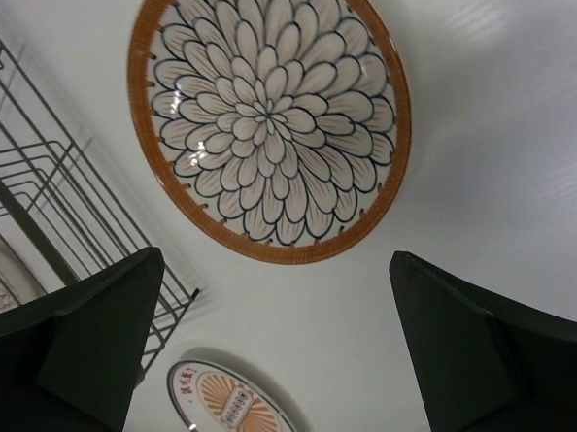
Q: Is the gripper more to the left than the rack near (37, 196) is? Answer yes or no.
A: no
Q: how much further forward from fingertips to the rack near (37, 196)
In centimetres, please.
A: 23.6 cm
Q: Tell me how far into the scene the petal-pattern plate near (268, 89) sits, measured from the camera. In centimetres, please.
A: 25.8 cm
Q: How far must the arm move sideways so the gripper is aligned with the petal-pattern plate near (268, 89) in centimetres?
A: left by 0.4 cm
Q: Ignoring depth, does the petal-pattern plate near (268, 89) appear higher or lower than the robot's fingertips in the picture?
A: higher
